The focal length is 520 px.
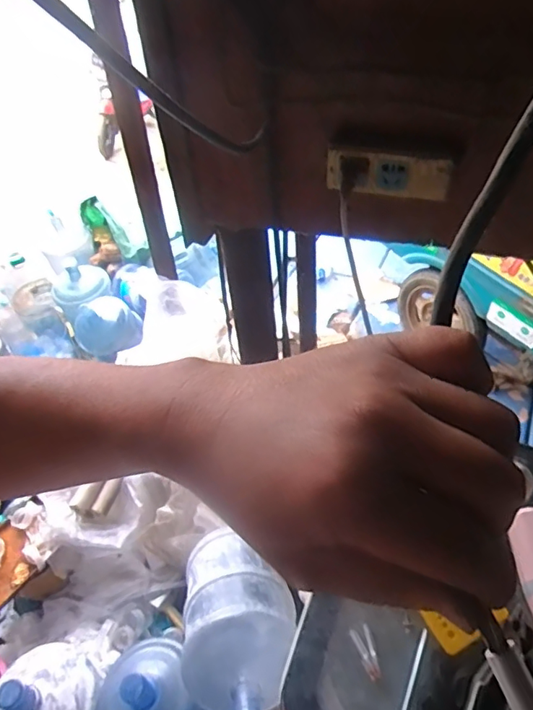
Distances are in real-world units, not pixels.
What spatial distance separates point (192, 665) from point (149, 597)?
0.56 metres

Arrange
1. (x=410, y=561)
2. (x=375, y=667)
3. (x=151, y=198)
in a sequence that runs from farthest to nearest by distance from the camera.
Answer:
(x=151, y=198) > (x=375, y=667) > (x=410, y=561)

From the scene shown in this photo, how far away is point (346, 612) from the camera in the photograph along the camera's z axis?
712mm

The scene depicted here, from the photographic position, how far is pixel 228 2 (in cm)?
44.8

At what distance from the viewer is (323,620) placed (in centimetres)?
71.3

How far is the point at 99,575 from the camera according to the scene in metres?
1.57

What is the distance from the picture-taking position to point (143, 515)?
154.2 cm

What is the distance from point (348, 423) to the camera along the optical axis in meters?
0.15

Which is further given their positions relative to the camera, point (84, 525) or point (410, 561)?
point (84, 525)

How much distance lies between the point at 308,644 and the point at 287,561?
2.039 ft

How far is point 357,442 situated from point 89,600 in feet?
5.44

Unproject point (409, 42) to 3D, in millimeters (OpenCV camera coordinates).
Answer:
(131, -286, 470)

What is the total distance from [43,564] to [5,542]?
6.28 inches

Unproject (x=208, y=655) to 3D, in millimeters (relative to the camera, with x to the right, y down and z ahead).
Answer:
(-117, 605, 1037)

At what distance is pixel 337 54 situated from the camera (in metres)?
0.49

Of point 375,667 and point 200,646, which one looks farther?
point 200,646

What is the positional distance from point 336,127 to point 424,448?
478 mm

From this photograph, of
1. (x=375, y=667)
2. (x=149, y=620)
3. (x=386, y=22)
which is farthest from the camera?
(x=149, y=620)

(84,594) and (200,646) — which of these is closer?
(200,646)

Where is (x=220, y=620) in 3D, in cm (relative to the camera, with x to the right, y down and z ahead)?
(-9.2, 53.6, 103.9)

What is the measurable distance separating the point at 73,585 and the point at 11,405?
1531mm

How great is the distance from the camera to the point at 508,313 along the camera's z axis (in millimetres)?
1703

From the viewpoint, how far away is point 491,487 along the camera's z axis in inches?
6.12
